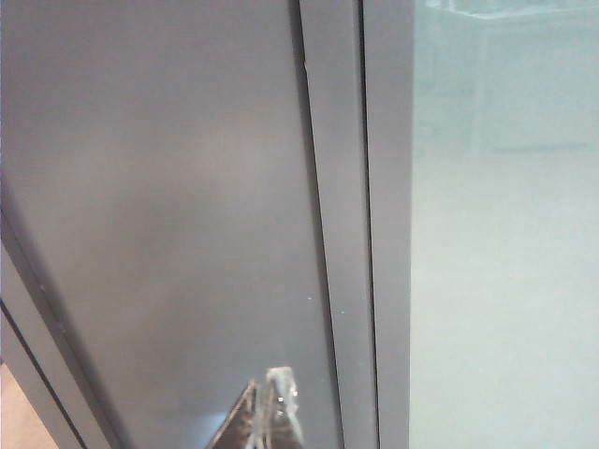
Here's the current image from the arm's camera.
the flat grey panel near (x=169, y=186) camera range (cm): 26.7
